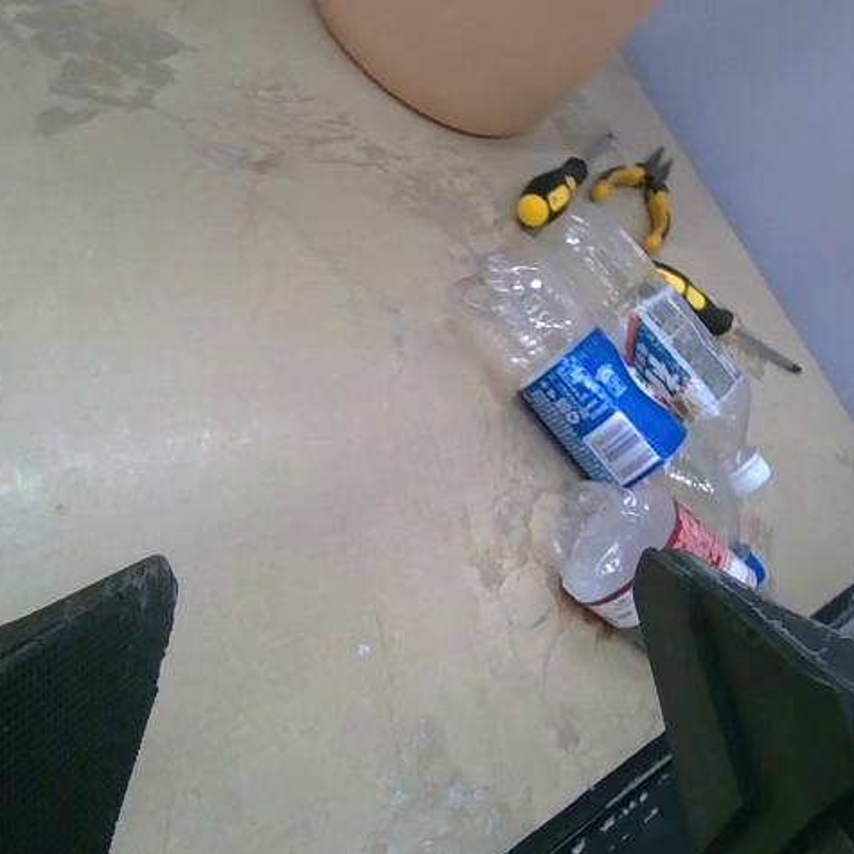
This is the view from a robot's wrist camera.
> If the picture loses rows of pixels from its top, does the white cap at <747, 477> outlast the yellow-and-black screwdriver at <545, 198>?
Options: yes | no
yes
> If this photo were rotated a quarter turn counterclockwise, would the yellow-and-black screwdriver at <545, 198> end up above or below the white cap at <747, 477>?
Options: above | below
below
> If a box is put right beside the yellow-and-black screwdriver at <545, 198> on its left-hand side in the picture, is it horizontally closer to the white cap at <747, 477> than the yellow-and-black screwdriver at <545, 198> is?
Options: yes | no
no
